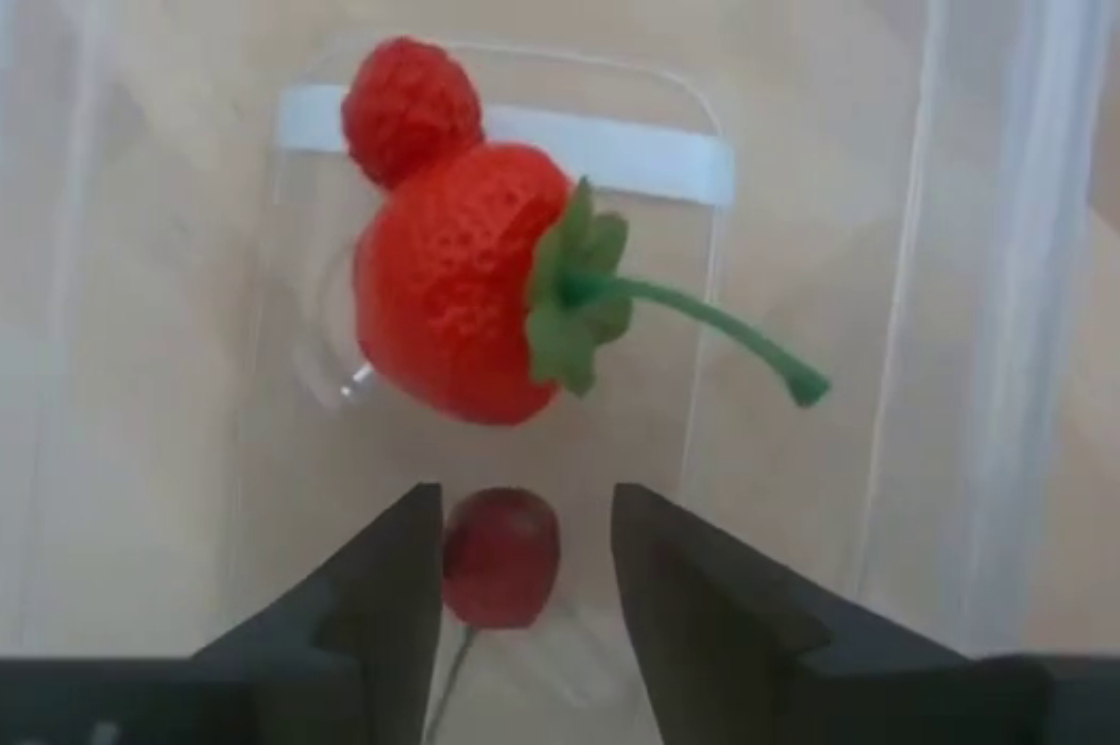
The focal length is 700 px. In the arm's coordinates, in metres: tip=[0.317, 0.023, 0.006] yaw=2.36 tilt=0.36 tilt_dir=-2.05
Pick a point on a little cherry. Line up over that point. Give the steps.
Little cherry: pixel (501, 558)
Going straight down, the gripper lands at: (540, 490)
Gap right in the image: about -0.006 m
Gap up in the image: about -0.010 m
Image right, in the arm's axes = (cos(yaw), sin(yaw)) = (cos(2.36), sin(2.36)) = (-0.710, 0.704)
Image up, in the arm's axes = (-sin(yaw), cos(yaw)) = (-0.704, -0.710)
Move = gap right * image right + gap up * image up = -0.006 * (-0.710, 0.704) + (-0.010) * (-0.704, -0.710) = (0.011, 0.003) m
Target = tip + move = (0.317, 0.023) + (0.011, 0.003) = (0.328, 0.026) m
Distance to move = sqrt(0.011^2 + 0.003^2) = 0.011 m
Lined up already (within 0.02 m)? 0.011 < 0.02, so yes
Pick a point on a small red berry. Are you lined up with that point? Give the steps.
Small red berry: pixel (414, 107)
Going straight down, the gripper lands at: (540, 490)
Gap right in the image: about -0.019 m
Gap up in the image: about 0.060 m
Image right, in the arm's axes = (cos(yaw), sin(yaw)) = (cos(2.36), sin(2.36)) = (-0.710, 0.704)
Image up, in the arm's axes = (-sin(yaw), cos(yaw)) = (-0.704, -0.710)
Move = gap right * image right + gap up * image up = -0.019 * (-0.710, 0.704) + 0.060 * (-0.704, -0.710) = (-0.029, -0.056) m
Target = tip + move = (0.317, 0.023) + (-0.029, -0.056) = (0.288, -0.033) m
Distance to move = sqrt((-0.029)^2 + (-0.056)^2) = 0.063 m
Lined up (within 0.02 m)? 0.063 >= 0.02, so no
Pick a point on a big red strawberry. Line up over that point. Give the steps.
Big red strawberry: pixel (478, 279)
Going straight down, the gripper lands at: (540, 490)
Gap right in the image: about -0.008 m
Gap up in the image: about 0.033 m
Image right, in the arm's axes = (cos(yaw), sin(yaw)) = (cos(2.36), sin(2.36)) = (-0.710, 0.704)
Image up, in the arm's axes = (-sin(yaw), cos(yaw)) = (-0.704, -0.710)
Move = gap right * image right + gap up * image up = -0.008 * (-0.710, 0.704) + 0.033 * (-0.704, -0.710) = (-0.018, -0.029) m
Target = tip + move = (0.317, 0.023) + (-0.018, -0.029) = (0.299, -0.006) m
Distance to move = sqrt((-0.018)^2 + (-0.029)^2) = 0.034 m
Lined up already (within 0.02 m)? 0.034 >= 0.02, so no
